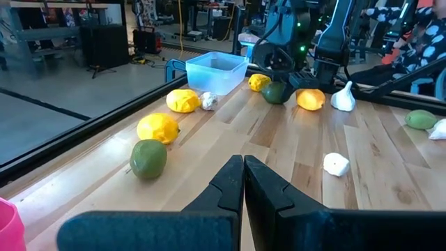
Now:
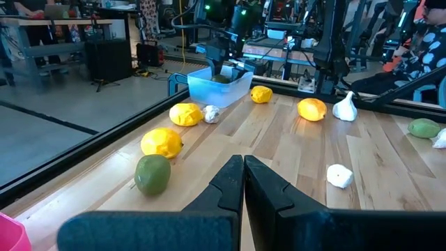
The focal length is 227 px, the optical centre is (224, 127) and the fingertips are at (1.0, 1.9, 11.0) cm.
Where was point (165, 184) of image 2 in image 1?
[161, 169]
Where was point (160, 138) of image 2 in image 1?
[157, 123]
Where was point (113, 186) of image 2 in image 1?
[109, 170]
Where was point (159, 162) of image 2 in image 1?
[155, 147]
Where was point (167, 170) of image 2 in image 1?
[163, 156]
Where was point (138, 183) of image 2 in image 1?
[134, 168]
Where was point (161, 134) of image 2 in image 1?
[157, 119]
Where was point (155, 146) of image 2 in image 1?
[152, 131]
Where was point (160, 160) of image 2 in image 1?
[156, 145]
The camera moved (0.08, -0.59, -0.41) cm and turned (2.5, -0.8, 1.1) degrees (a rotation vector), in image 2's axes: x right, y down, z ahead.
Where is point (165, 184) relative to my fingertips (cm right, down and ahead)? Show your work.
Match in image 1: (161, 169)
Lens distortion: small
Corrected for the turn = (161, 169) rotated by (-2.5, 0.8, -1.1) degrees = (165, 180)
Disparity in y = 180 - 184 = -4 px, too small to triangulate
Depth ≈ 30.3 cm
Right of the camera = (x - centre x) * depth / focal length = (165 - 224) * 30.3 / 227 = -7.9 cm
Down from the camera = (y - centre y) * depth / focal length = (184 - 127) * 30.3 / 227 = 7.6 cm
Offset = (right, down, depth) - fingertips = (-7.9, 7.6, 30.3) - (1.0, 1.9, 11.0) = (-8.9, 5.7, 19.3) cm
Between the fingers? no
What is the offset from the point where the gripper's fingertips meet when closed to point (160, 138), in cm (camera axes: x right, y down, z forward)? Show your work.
Match in image 1: (157, 123)
Lens distortion: small
Corrected for the turn = (157, 123) rotated by (-2.5, 0.8, -1.1) degrees = (160, 134)
Disparity in y = 134 - 138 = -4 px, too small to triangulate
Depth ≈ 34.8 cm
Right of the camera = (x - centre x) * depth / focal length = (160 - 224) * 34.8 / 227 = -9.8 cm
Down from the camera = (y - centre y) * depth / focal length = (138 - 127) * 34.8 / 227 = 1.7 cm
Offset = (right, down, depth) - fingertips = (-9.8, 1.7, 34.8) - (1.0, 1.9, 11.0) = (-10.8, -0.2, 23.8) cm
Between the fingers? no
